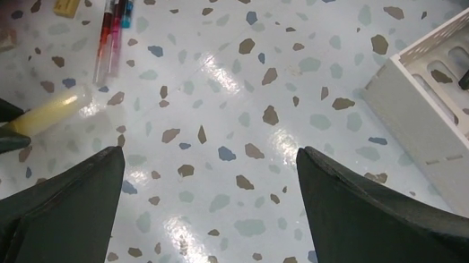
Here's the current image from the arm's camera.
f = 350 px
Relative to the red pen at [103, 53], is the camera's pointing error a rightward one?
yes
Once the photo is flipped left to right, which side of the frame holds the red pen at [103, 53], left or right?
right
